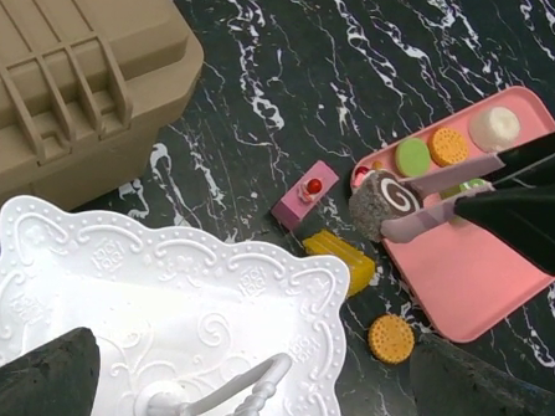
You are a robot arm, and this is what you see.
Of the two upright gridlines in a rule-of-thirds overlay, which one, left or right, is more distant from the top plate at 117,308?
1) left
2) right
=> 2
Which vertical line of a 3x3 composition grid lies closer to the top plate at 117,308: left or right?
1) left
2) right
=> 1
